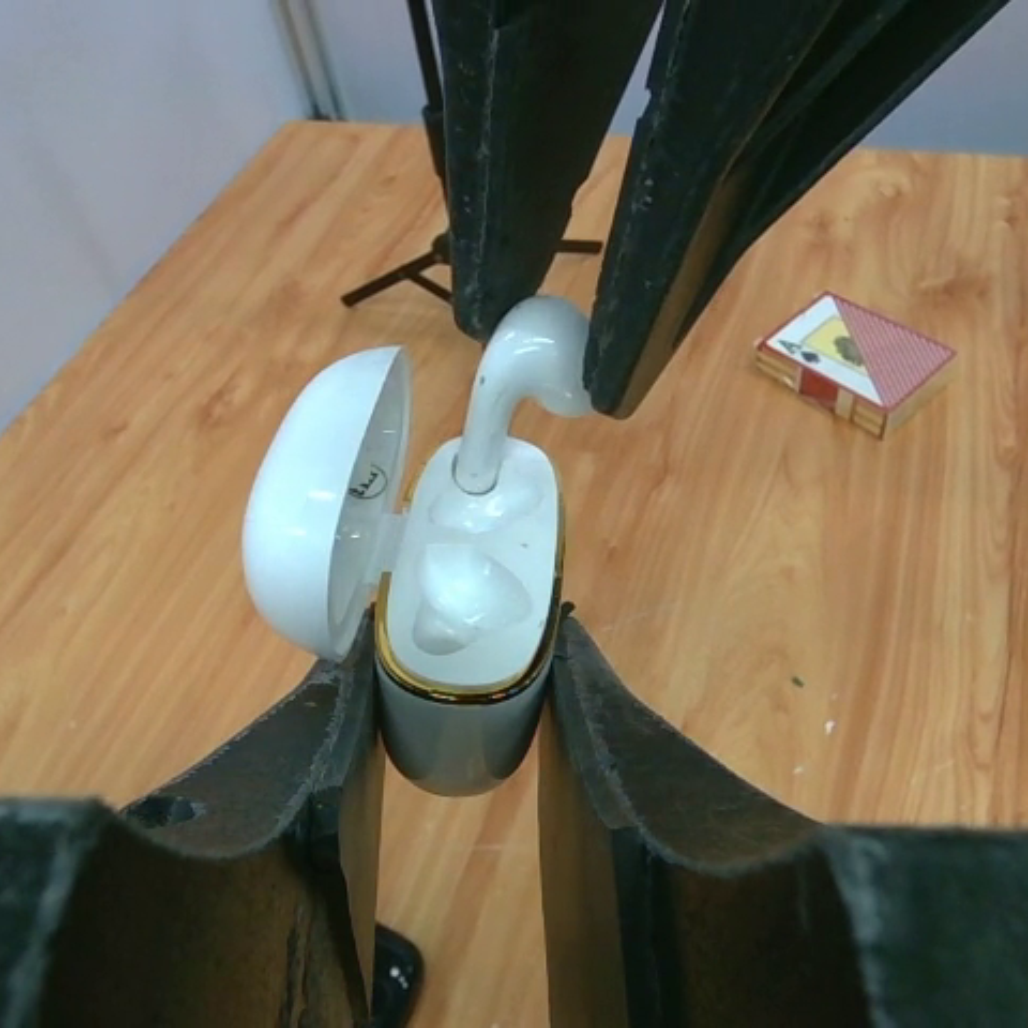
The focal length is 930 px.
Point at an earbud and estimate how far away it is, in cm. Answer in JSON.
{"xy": [532, 354], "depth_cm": 12.2}
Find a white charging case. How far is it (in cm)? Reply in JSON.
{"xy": [457, 555], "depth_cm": 12.2}
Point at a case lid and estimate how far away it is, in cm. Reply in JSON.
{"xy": [318, 534], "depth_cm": 10.4}
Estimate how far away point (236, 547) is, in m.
0.55
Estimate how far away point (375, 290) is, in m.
0.66
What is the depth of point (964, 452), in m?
0.50
